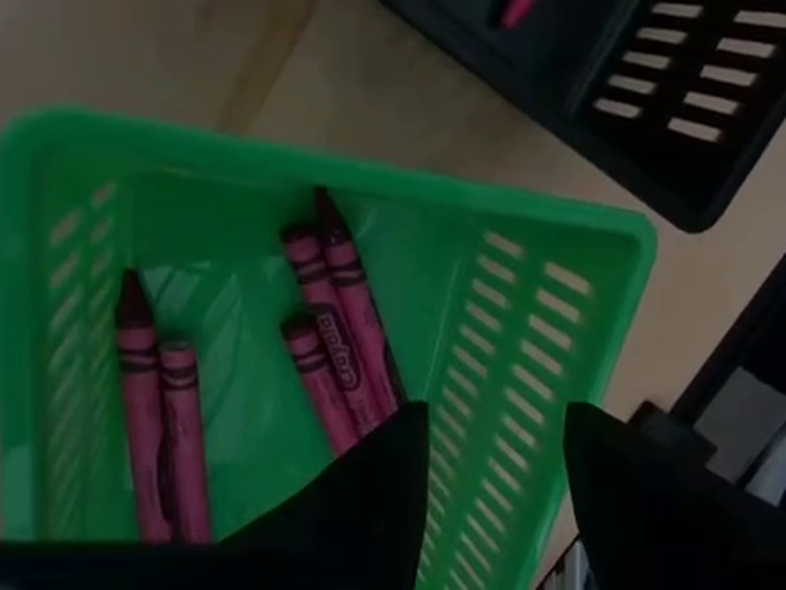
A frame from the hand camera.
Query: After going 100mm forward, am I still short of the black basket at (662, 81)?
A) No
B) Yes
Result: A)
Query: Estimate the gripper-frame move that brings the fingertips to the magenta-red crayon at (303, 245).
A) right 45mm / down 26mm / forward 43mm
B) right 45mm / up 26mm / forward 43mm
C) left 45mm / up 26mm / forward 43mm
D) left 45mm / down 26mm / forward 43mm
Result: C)
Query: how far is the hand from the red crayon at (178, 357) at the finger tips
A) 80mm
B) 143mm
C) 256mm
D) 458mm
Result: A)
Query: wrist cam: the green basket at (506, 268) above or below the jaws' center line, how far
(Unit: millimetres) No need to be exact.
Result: Up 17mm.
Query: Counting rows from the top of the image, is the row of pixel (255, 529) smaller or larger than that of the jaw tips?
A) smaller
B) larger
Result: B)
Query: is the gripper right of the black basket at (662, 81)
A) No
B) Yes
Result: A)
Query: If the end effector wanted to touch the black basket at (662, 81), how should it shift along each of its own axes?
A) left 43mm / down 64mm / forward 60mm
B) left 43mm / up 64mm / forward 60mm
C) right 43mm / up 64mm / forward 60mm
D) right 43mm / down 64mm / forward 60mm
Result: C)
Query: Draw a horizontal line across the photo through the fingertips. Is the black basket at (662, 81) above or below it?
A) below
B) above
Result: B)
